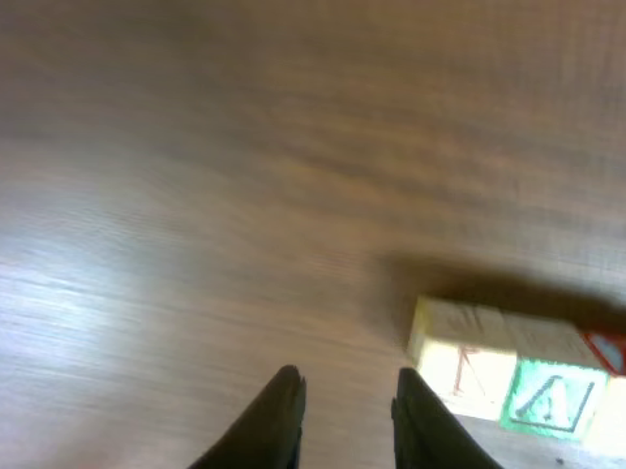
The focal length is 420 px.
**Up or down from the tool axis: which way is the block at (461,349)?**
Down.

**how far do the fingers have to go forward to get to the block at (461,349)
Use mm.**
~41 millimeters.

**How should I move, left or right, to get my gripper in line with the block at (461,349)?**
Right.

